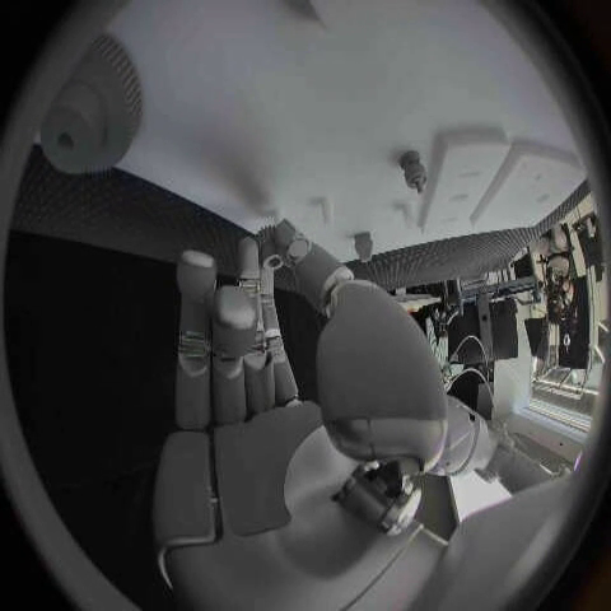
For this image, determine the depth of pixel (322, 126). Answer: Roughly 67 millimetres
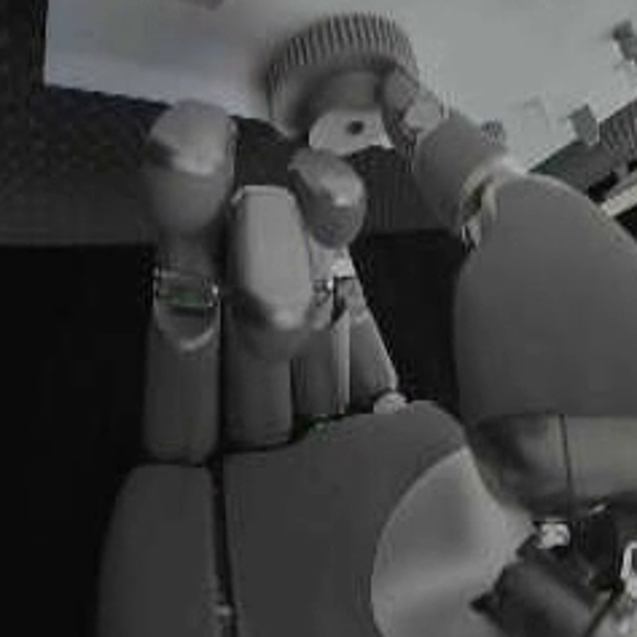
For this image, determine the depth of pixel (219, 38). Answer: Roughly 99 millimetres
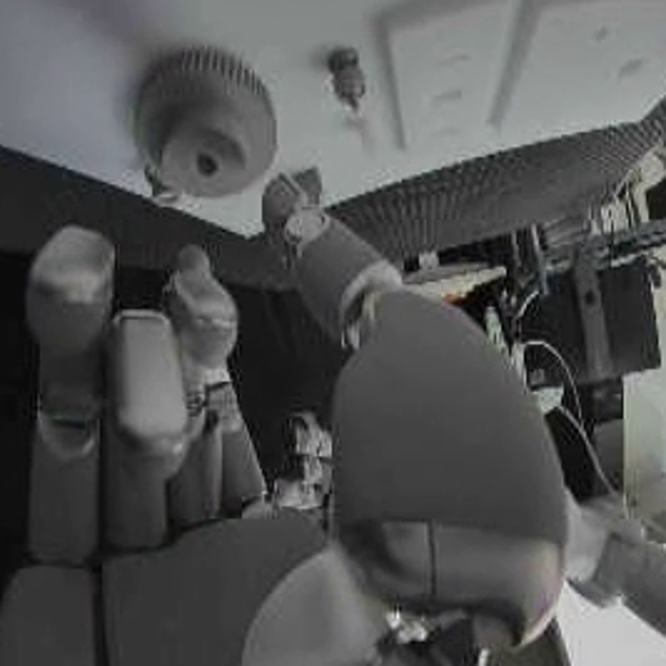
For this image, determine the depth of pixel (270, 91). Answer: Roughly 134 millimetres
